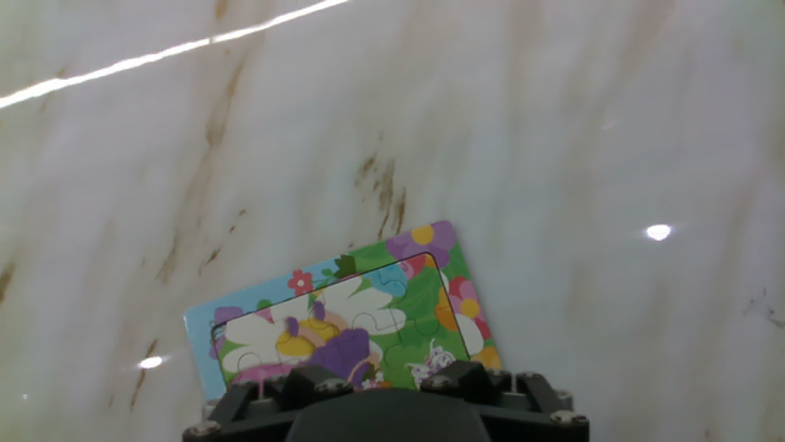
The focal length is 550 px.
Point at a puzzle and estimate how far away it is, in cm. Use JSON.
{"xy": [372, 314], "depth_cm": 28.2}
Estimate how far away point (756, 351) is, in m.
0.270
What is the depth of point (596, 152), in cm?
28.7
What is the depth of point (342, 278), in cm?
28.6
